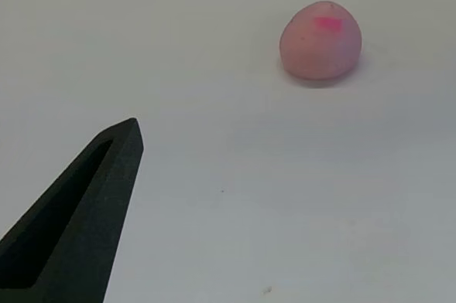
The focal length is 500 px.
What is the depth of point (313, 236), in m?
0.294
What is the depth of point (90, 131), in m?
0.358
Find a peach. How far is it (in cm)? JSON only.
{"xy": [320, 40], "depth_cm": 36.0}
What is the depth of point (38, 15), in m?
0.464
